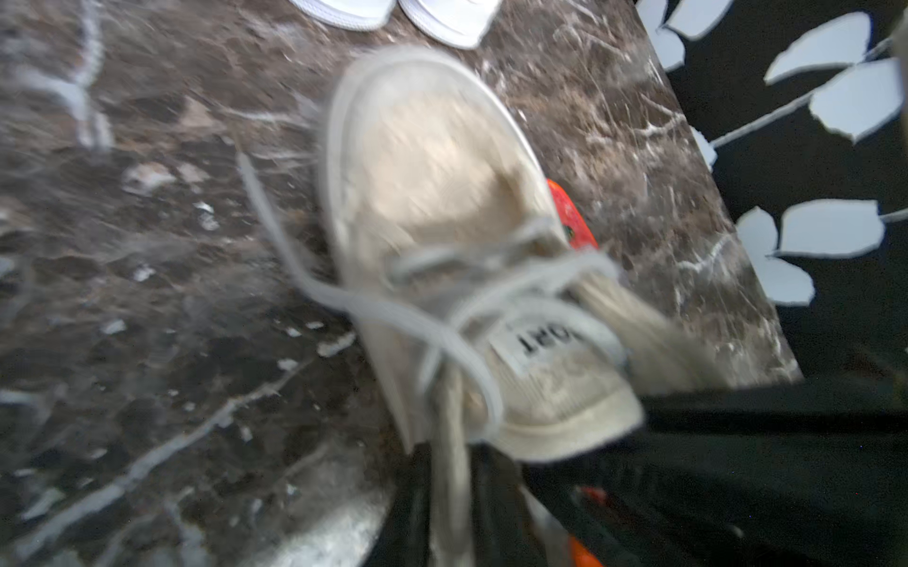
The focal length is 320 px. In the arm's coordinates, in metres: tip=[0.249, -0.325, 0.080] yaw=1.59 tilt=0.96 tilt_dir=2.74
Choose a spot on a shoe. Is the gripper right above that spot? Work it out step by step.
Shoe: at (455, 22)
Spot straight below the gripper: (374, 438)
Gap right in the picture ≈ 0.029 m
Gap up in the picture ≈ 0.255 m
Picture right, in the arm's axes = (cos(yaw), sin(yaw)) = (cos(1.59), sin(1.59)) = (-0.019, 1.000)
Picture up, in the arm's axes = (-sin(yaw), cos(yaw)) = (-1.000, -0.019)
Move = gap right × picture right + gap up × picture up = 0.029 × (-0.019, 1.000) + 0.255 × (-1.000, -0.019) = (-0.256, 0.024) m
Goal = tip + move = (0.249, -0.325) + (-0.256, 0.024) = (-0.007, -0.301) m
Distance to move = √((-0.256)² + 0.024²) = 0.257 m
Lined up (within 0.02 m)? 0.257 ≥ 0.02, so no
